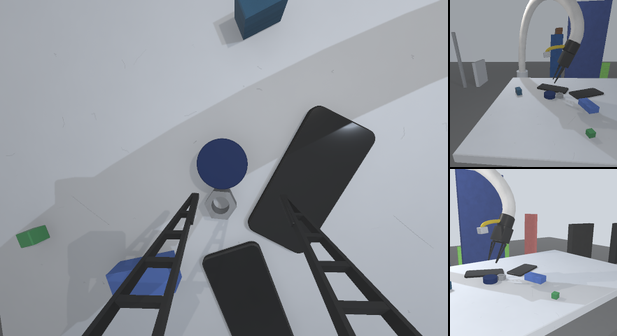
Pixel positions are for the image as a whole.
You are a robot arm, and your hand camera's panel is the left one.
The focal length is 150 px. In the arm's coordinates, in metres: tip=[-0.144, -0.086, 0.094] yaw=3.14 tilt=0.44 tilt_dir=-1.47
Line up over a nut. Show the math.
Nut: at (217, 210)
Going straight down, the gripper lands at: (237, 181)
Offset right in the image ≈ -0.022 m
Offset up in the image ≈ -0.039 m
Image right, in the arm's axes = (cos(yaw), sin(yaw)) = (cos(3.14), sin(3.14)) = (-1.000, 0.002)
Image up, in the arm's axes = (-sin(yaw), cos(yaw)) = (-0.002, -1.000)
Move = offset right * image right + offset up * image up = -0.022 * (-1.000, 0.002) + (-0.039) * (-0.002, -1.000) = (0.022, 0.039) m
Goal = tip + move = (-0.144, -0.086) + (0.022, 0.039) = (-0.122, -0.047) m
Length of the move = sqrt(0.022^2 + 0.039^2) = 0.045 m
Lined up before the move (within 0.02 m)? 0.045 >= 0.02, so no
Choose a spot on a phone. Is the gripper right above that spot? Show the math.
Phone: at (312, 174)
Going straight down, the gripper lands at: (237, 181)
Offset right in the image ≈ 0.083 m
Offset up in the image ≈ 0.007 m
Image right, in the arm's axes = (cos(yaw), sin(yaw)) = (cos(3.14), sin(3.14)) = (-1.000, 0.002)
Image up, in the arm's axes = (-sin(yaw), cos(yaw)) = (-0.002, -1.000)
Move = offset right * image right + offset up * image up = 0.083 * (-1.000, 0.002) + 0.007 * (-0.002, -1.000) = (-0.083, -0.007) m
Goal = tip + move = (-0.144, -0.086) + (-0.083, -0.007) = (-0.227, -0.093) m
Length of the move = sqrt((-0.083)^2 + (-0.007)^2) = 0.083 m
Lined up (within 0.02 m)? 0.083 >= 0.02, so no
